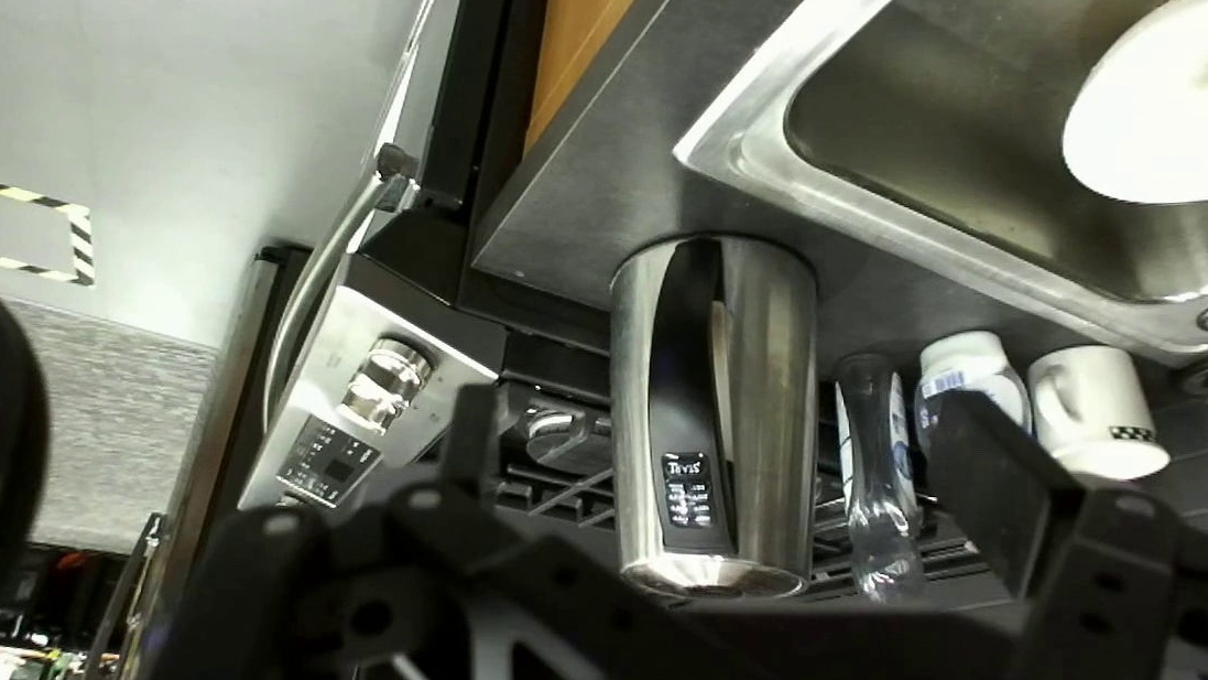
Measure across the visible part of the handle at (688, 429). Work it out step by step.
True span ≈ 20.2 cm
Endpoints: (680, 242), (694, 551)
Apparent span = √((694 − 680)² + (551 − 242)²) = 309 px
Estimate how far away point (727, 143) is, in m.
0.475
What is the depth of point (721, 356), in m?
0.441
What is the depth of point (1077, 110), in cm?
51.7
